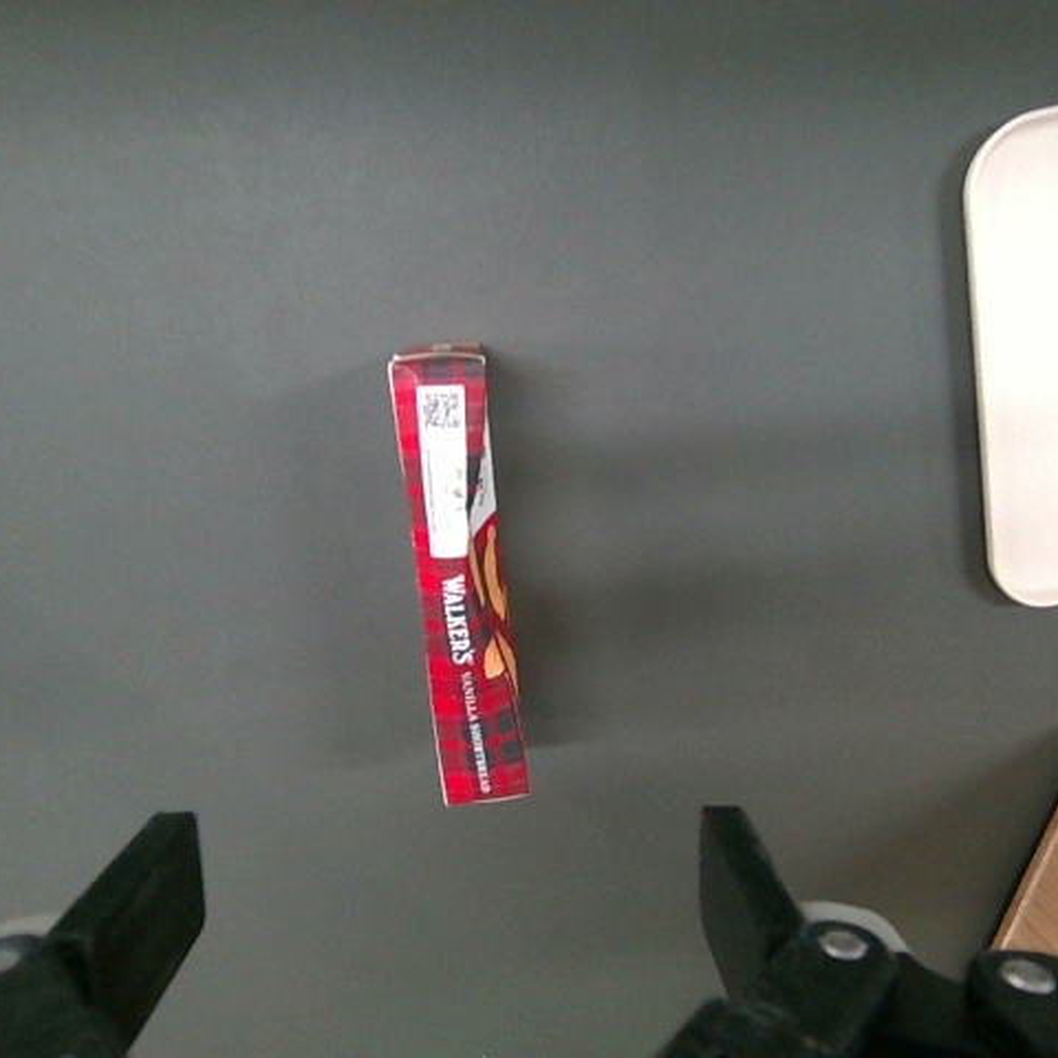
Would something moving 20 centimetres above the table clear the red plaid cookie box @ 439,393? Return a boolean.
True

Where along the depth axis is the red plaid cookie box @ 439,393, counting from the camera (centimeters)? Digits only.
35.2

